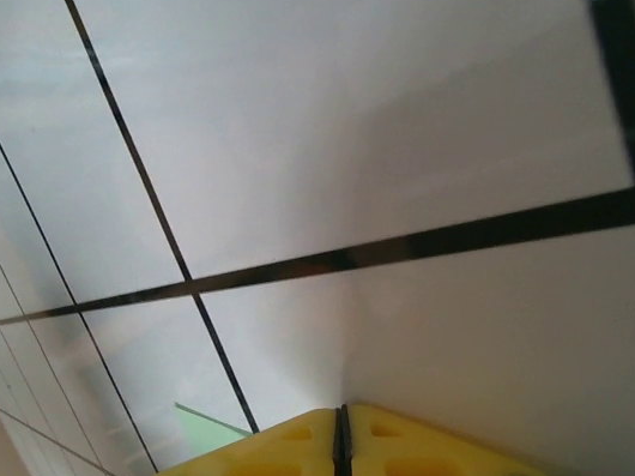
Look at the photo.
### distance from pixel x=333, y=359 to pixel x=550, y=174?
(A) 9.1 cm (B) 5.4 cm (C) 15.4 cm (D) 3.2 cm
(B) 5.4 cm

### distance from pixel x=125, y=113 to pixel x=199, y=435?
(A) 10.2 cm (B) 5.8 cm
(A) 10.2 cm

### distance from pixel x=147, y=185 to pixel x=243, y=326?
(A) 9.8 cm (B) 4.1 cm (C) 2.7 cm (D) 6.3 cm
(B) 4.1 cm

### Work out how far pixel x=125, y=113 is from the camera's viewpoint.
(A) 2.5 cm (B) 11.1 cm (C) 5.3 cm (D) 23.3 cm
(B) 11.1 cm

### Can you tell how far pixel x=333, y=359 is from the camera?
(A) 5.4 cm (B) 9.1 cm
(B) 9.1 cm

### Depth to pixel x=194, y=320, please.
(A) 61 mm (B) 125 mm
(B) 125 mm

